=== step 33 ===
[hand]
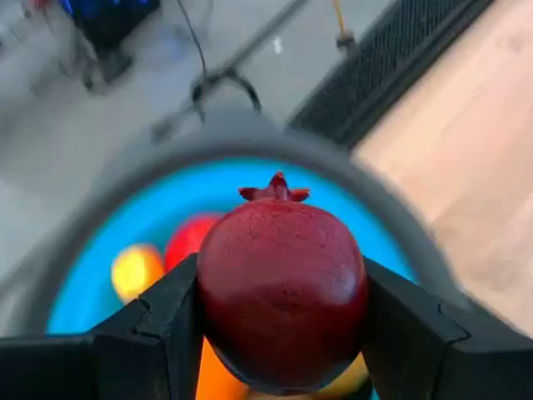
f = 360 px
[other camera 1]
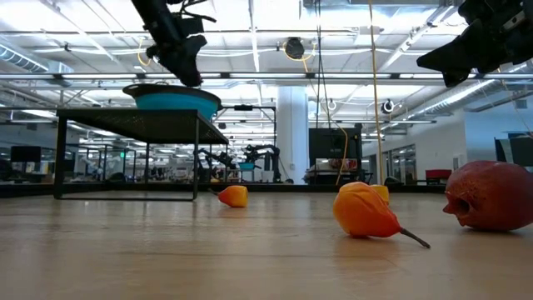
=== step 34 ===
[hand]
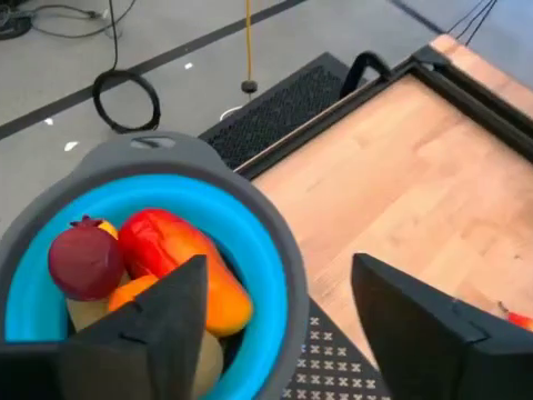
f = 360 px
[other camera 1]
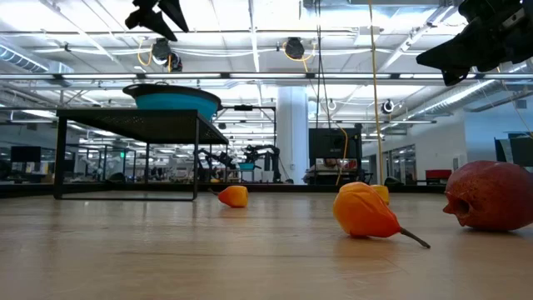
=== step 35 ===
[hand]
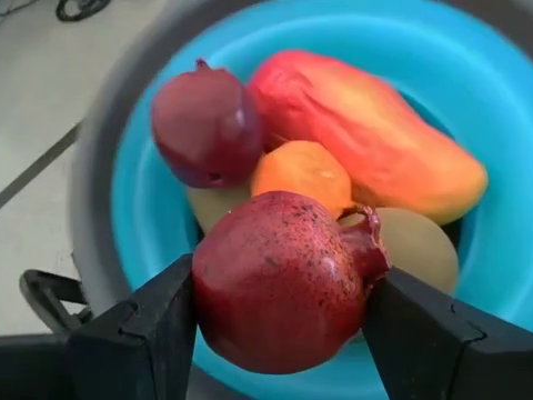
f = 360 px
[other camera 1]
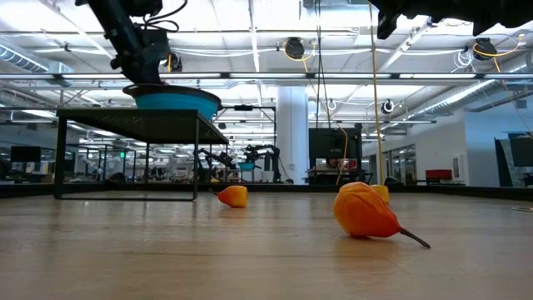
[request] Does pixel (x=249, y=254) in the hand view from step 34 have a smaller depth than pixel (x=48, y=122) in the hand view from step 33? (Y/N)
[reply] Y
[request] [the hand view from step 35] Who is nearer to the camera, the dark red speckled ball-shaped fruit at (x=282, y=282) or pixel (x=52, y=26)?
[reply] dark red speckled ball-shaped fruit at (x=282, y=282)
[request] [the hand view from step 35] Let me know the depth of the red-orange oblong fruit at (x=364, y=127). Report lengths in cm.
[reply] 15.2
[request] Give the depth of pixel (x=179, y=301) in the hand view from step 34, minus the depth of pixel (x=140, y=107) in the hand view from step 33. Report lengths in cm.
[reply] -178.0
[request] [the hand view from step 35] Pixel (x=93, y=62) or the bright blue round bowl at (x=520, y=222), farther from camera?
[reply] pixel (x=93, y=62)
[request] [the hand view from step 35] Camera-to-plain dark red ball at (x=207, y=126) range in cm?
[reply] 13.0
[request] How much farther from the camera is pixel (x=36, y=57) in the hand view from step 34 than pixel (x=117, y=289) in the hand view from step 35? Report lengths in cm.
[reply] 158.7
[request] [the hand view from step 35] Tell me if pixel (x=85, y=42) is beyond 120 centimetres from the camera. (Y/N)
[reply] Y
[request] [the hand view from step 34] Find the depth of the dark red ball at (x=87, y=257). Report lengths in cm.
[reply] 20.9
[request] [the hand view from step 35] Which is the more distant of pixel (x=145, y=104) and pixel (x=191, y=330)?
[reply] pixel (x=145, y=104)
